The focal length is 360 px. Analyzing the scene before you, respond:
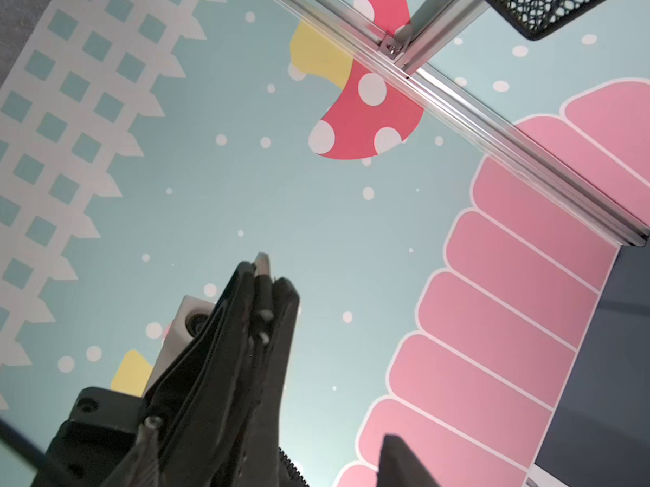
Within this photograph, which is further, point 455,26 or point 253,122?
point 253,122

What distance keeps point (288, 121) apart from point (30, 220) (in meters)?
0.380

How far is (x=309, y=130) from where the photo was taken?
0.555 metres

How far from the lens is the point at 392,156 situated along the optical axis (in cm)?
59.9

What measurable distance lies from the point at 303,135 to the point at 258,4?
190mm

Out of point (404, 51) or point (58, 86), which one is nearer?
point (58, 86)

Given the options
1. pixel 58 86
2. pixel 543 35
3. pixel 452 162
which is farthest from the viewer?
pixel 452 162

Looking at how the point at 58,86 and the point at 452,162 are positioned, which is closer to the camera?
the point at 58,86

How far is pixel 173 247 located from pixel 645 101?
611 millimetres

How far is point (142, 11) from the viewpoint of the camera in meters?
0.479

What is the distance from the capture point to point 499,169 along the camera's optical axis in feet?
2.180

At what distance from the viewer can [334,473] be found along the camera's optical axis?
1.801 feet

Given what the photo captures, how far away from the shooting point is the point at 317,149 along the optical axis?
0.558m

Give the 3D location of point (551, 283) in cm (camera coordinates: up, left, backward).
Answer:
(-6.5, -37.5, -69.0)

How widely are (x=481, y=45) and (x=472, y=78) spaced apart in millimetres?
60

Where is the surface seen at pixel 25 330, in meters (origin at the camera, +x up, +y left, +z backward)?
(-0.108, 0.394, -0.417)

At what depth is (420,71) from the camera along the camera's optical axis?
589mm

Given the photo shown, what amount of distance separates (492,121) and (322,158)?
0.275 meters

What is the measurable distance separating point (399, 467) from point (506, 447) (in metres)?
0.687

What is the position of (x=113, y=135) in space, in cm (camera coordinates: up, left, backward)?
(13.9, 29.0, -46.1)

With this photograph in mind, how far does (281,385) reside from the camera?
4.44 inches

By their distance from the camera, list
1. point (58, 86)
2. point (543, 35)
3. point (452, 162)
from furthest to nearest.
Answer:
point (452, 162)
point (58, 86)
point (543, 35)

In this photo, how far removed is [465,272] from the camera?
635 millimetres
